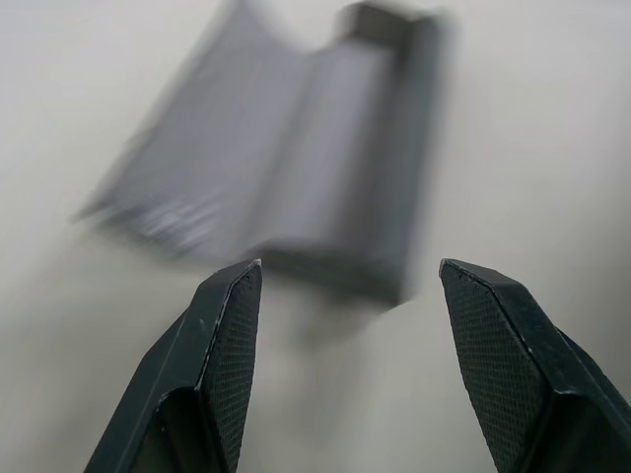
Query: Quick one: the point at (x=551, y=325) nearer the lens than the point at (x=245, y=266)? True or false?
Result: True
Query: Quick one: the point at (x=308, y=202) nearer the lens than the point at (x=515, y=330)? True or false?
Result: False
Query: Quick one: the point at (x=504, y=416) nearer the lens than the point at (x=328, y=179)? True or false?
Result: True
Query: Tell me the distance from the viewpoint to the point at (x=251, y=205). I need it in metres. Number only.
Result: 0.17
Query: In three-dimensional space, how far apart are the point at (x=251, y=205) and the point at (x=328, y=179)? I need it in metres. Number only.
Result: 0.04
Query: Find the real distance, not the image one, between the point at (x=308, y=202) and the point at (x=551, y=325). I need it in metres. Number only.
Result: 0.12
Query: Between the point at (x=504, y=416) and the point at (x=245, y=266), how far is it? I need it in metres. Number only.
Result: 0.06
